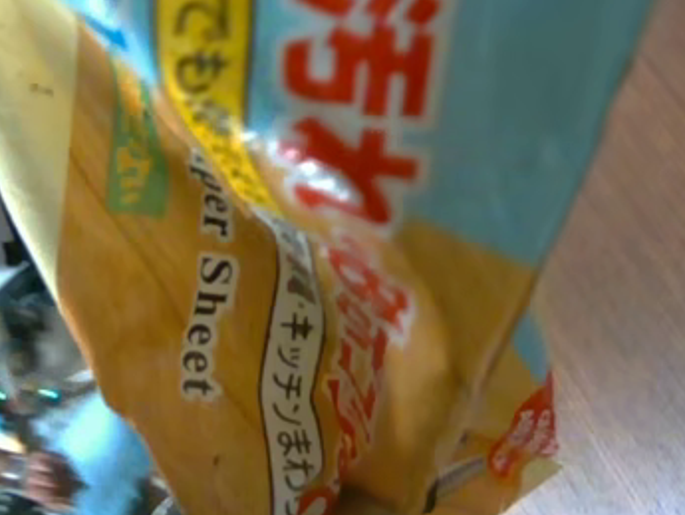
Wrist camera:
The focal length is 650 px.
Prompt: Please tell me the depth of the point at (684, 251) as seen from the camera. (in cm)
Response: It's about 22 cm away.

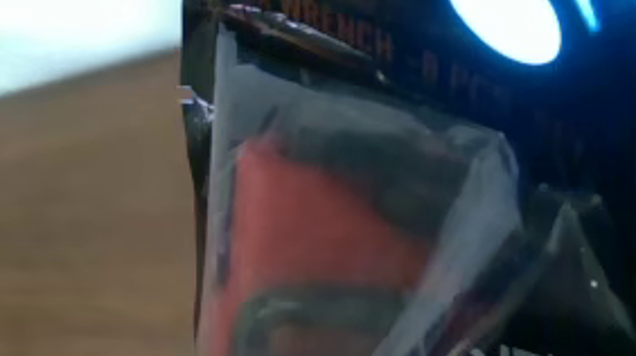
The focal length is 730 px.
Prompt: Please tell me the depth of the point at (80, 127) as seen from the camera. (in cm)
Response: It's about 31 cm away.

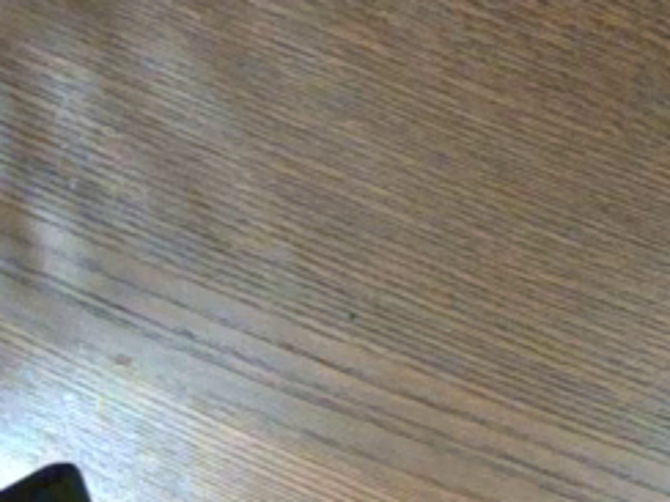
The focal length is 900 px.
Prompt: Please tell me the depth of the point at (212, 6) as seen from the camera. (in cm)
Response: It's about 18 cm away.

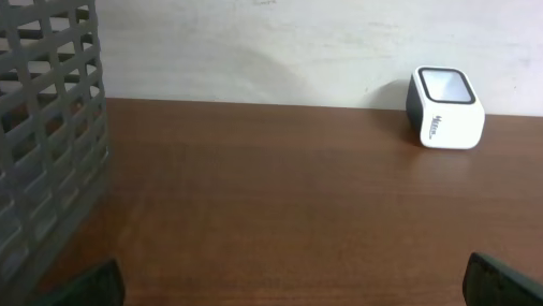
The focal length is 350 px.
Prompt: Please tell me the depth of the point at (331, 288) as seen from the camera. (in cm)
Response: It's about 29 cm away.

